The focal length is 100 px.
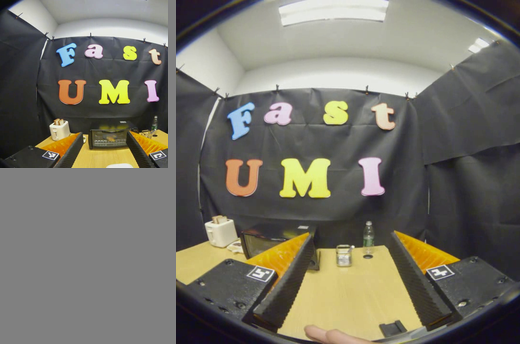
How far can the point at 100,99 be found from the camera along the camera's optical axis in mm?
943

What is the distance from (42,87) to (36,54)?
446 millimetres

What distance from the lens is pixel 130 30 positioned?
124.5 cm

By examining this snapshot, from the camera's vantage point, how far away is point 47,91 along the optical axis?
0.983 m

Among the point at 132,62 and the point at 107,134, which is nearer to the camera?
the point at 107,134

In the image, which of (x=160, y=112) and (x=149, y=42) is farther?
(x=149, y=42)

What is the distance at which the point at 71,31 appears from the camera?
55.70 inches

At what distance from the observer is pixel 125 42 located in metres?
1.108

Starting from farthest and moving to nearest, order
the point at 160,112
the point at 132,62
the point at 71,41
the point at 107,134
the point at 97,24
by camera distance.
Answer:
the point at 97,24
the point at 71,41
the point at 132,62
the point at 160,112
the point at 107,134

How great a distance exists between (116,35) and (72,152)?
5.262ft

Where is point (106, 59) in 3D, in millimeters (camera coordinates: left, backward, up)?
(-256, -1055, 330)

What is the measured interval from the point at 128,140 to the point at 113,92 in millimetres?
871

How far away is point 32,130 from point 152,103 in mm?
1351

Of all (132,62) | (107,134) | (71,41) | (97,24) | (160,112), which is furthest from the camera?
(97,24)

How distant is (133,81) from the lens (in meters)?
0.940

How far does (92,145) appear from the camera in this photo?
483 mm

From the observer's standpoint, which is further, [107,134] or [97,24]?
[97,24]

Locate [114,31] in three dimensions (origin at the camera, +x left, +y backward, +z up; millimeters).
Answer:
(-443, -1297, 1032)

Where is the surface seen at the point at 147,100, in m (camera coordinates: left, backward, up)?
(-0.673, -0.831, -0.193)

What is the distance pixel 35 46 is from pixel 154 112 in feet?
5.318

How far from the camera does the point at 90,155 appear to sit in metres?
0.412

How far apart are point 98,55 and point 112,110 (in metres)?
0.745

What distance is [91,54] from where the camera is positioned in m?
1.100
